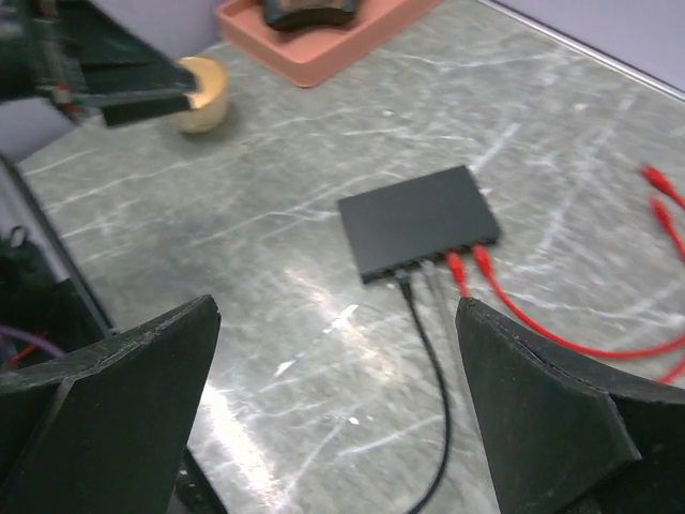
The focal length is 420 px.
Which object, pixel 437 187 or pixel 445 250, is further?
pixel 437 187

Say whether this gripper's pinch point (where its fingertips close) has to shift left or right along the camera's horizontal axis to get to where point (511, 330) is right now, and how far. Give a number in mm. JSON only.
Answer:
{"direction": "right", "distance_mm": 46}

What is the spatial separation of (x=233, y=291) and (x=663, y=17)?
620 mm

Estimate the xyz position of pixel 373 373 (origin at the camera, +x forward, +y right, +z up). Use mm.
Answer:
(415, 22, -117)

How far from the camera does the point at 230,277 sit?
1.578 feet

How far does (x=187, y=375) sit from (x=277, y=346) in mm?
321

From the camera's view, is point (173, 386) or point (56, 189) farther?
point (56, 189)

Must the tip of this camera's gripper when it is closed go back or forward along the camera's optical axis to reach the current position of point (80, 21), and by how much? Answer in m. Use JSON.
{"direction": "forward", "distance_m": 0.122}

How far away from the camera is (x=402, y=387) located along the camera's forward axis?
1.332ft

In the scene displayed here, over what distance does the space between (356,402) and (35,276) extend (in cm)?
40.2

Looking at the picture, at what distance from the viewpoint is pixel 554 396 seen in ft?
0.255

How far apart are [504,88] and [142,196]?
1.676 ft

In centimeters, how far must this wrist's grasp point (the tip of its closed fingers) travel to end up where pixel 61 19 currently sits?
27.1

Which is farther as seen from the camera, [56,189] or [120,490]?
[56,189]

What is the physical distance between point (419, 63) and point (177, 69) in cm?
41.6

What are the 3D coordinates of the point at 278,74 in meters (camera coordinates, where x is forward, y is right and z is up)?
(0.638, -0.109, 0.274)

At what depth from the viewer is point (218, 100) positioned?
21.44 inches

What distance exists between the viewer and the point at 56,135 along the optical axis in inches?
25.25

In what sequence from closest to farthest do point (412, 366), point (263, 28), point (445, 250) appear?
1. point (412, 366)
2. point (445, 250)
3. point (263, 28)

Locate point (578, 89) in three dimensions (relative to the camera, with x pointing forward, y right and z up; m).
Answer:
(0.566, 0.309, 0.224)

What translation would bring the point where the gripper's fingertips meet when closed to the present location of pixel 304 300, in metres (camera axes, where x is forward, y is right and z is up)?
(0.310, -0.045, -0.031)

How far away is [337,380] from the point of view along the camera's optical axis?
41.5cm

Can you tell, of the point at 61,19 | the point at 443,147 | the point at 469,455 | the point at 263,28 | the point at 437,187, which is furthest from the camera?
the point at 263,28

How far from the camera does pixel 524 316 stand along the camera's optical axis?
42.5 centimetres

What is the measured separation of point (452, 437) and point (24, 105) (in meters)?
0.708

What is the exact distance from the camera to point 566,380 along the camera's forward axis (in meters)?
0.077

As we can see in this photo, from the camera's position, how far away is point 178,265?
49.6cm
